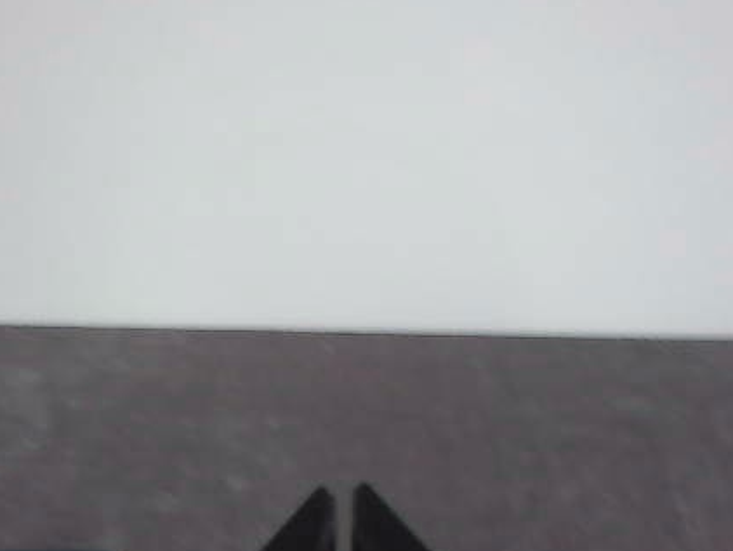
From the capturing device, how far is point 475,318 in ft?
2.446

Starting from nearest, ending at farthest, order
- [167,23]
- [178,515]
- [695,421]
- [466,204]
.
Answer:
1. [178,515]
2. [695,421]
3. [167,23]
4. [466,204]

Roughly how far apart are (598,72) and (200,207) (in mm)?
360

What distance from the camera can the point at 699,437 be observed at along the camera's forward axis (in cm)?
57.8

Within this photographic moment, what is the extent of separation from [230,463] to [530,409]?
240 millimetres

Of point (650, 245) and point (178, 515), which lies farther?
point (650, 245)

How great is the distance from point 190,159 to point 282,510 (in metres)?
0.347

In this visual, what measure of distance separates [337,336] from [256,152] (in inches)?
7.32

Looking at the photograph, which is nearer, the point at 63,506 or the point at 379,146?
the point at 63,506

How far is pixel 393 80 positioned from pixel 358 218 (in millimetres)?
121

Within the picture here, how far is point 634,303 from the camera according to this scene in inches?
29.38

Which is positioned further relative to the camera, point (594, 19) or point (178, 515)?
point (594, 19)

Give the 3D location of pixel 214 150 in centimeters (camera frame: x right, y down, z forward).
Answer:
(-13.3, -10.9, 68.7)

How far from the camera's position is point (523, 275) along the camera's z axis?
733 mm

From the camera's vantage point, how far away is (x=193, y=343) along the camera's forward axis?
0.705 meters

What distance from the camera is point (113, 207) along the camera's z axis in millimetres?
700

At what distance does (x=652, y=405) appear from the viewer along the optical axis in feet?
2.053

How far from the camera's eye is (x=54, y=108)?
671mm

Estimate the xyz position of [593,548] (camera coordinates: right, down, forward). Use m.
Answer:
(0.129, 0.156, 0.445)

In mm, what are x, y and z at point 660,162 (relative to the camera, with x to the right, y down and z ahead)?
(257, -98, 705)

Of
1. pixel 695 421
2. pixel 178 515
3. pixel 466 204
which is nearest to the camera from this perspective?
pixel 178 515

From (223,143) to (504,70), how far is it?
24.7 cm

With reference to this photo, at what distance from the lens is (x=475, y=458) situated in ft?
1.755
